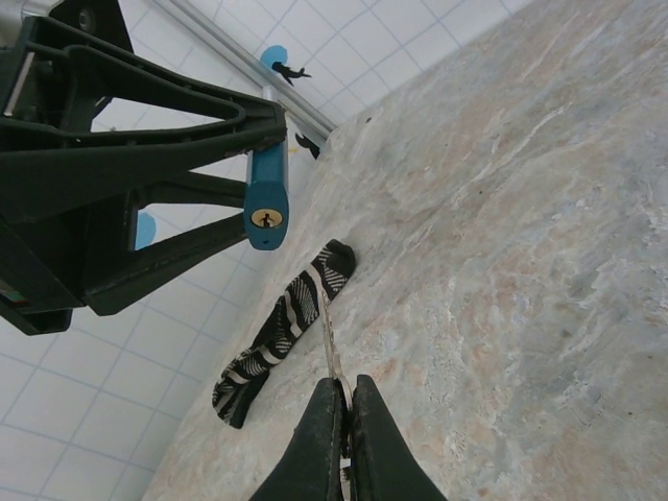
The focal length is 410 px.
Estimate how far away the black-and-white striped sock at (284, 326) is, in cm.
48.2
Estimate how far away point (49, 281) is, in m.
0.12
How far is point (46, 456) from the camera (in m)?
0.56
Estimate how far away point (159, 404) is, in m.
0.64
